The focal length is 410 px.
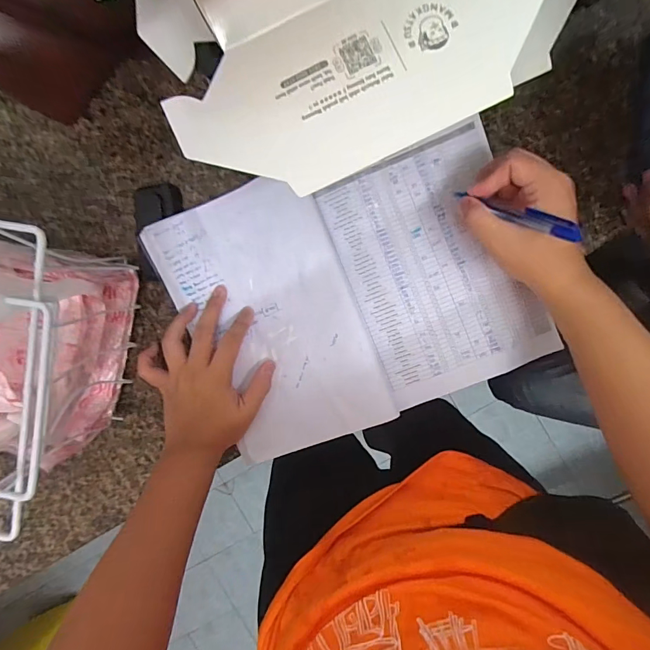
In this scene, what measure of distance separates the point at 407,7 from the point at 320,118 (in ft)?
0.323

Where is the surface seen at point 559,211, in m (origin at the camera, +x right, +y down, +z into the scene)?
(0.196, -0.095, 0.339)

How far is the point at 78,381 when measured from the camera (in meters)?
0.394

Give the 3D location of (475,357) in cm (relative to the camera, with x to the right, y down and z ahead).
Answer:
(16.6, 3.6, 44.8)

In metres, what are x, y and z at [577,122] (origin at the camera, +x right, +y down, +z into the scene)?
(0.270, -0.216, 0.434)

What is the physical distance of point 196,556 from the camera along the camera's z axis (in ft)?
4.844

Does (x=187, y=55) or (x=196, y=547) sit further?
(x=196, y=547)

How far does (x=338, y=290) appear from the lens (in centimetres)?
43.9

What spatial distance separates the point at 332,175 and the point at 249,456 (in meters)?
0.336

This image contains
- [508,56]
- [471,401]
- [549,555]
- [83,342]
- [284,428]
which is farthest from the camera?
[471,401]

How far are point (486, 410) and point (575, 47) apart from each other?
43.52 inches

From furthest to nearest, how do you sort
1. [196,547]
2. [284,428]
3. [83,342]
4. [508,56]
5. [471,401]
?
[196,547] > [471,401] > [284,428] > [83,342] > [508,56]

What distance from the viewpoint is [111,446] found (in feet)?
1.641

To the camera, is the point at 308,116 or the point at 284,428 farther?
the point at 284,428

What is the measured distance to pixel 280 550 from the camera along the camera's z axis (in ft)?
1.887

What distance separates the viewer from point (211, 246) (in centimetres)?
45.3

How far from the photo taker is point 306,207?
431 millimetres

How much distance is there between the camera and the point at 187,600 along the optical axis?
1518 millimetres

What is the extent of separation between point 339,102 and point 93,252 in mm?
342

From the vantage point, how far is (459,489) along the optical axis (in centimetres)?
43.1

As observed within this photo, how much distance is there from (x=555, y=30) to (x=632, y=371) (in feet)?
0.994

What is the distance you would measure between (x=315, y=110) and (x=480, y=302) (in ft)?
0.874

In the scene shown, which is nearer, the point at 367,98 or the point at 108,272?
the point at 367,98
